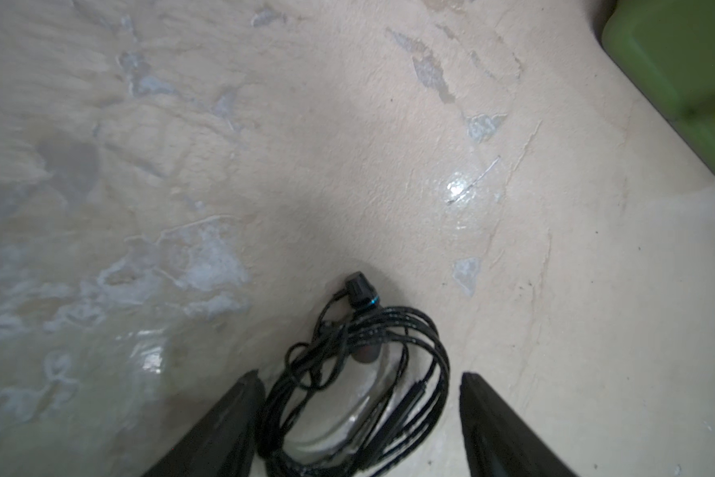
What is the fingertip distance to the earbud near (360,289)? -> About 3.1 centimetres.
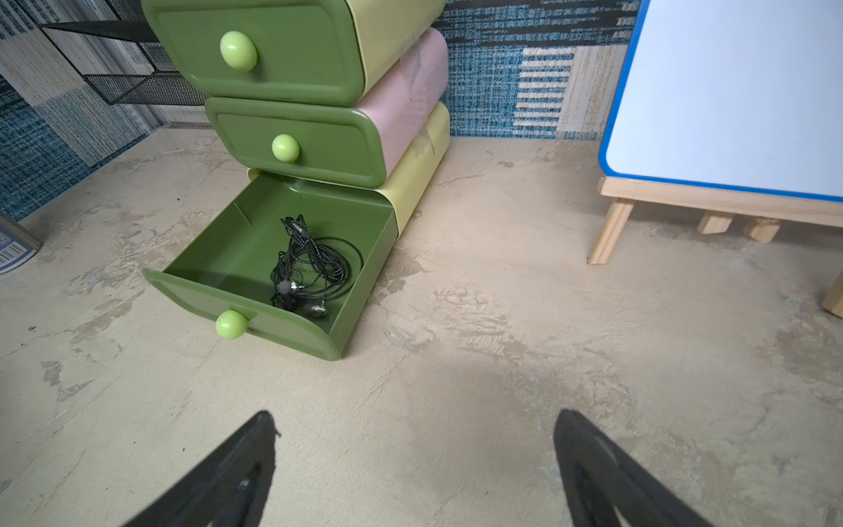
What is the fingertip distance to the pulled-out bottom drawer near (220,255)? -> About 34.5 centimetres.
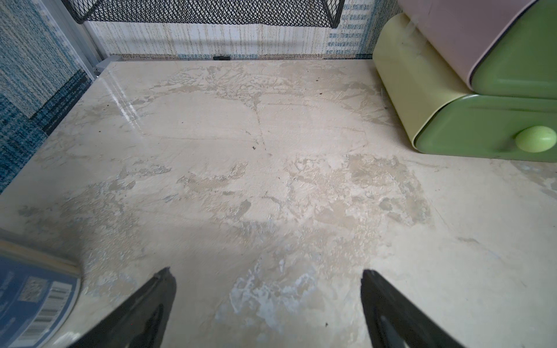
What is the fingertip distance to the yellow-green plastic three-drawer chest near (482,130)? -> About 24.5 centimetres.
